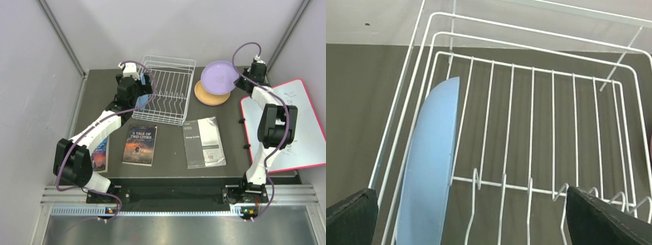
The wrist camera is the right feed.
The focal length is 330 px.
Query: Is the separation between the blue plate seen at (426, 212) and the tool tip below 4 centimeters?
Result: No
